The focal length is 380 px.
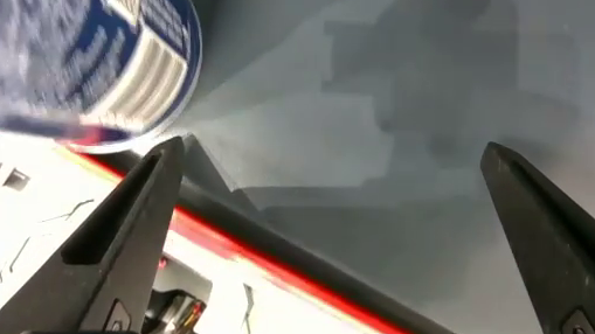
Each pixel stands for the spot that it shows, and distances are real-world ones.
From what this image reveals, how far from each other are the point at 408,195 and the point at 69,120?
103 millimetres

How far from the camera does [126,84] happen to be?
0.310 ft

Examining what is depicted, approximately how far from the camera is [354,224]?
136 mm

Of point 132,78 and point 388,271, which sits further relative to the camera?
point 388,271

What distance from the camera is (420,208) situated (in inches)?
5.28

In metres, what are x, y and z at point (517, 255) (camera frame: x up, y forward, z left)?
(-0.025, 0.106, -0.061)

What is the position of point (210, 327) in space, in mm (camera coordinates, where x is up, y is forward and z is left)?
(-333, 798, 177)

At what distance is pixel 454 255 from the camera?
0.14 m

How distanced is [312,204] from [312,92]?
3.9 centimetres

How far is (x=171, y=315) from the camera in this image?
0.80 metres

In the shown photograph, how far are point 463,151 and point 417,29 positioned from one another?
45mm

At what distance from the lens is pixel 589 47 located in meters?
0.14

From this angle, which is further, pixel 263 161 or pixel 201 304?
pixel 201 304

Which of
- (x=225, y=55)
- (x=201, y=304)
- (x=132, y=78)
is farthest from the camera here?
(x=201, y=304)

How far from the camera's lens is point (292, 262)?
0.14 metres

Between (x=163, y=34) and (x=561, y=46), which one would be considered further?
(x=561, y=46)

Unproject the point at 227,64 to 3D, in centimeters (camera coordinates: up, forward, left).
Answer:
(3.5, 13.2, 2.4)

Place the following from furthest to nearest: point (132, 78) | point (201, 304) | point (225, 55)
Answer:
point (201, 304) → point (225, 55) → point (132, 78)

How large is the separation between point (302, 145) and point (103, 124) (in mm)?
61

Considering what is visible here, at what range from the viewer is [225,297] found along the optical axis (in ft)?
2.60

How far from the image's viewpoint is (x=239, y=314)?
0.80 metres

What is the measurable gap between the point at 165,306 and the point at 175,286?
5.1 cm
